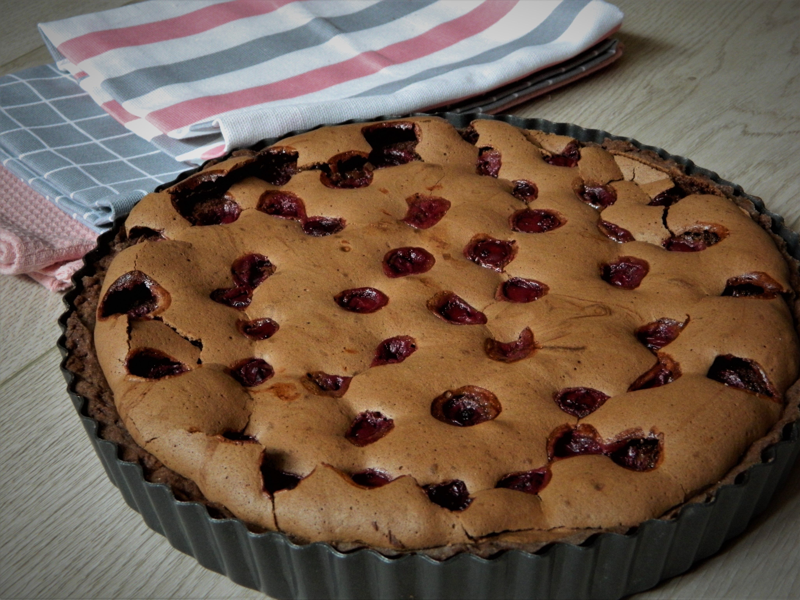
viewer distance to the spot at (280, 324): 51.1 cm
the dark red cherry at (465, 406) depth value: 48.3 cm
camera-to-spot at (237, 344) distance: 50.0 cm
